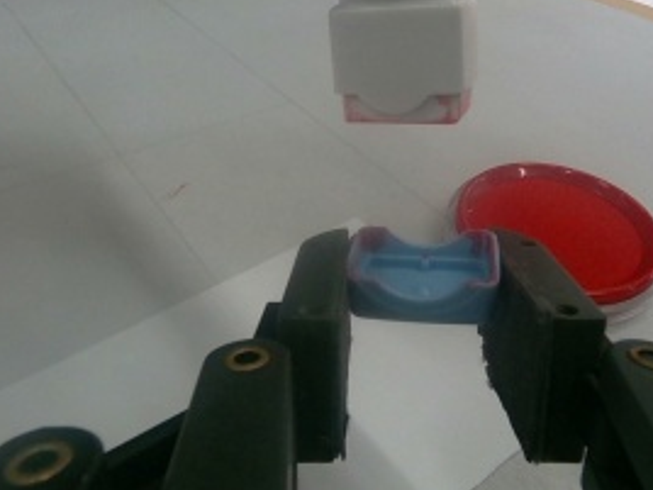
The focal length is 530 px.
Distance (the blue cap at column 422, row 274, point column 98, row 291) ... 5.6 inches
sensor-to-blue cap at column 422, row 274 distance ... 3.1 inches
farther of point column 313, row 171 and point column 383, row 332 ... Point column 313, row 171
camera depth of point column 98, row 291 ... 7.4 inches
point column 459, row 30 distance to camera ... 3.3 inches
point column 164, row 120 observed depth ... 10.6 inches
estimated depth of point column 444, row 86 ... 3.5 inches
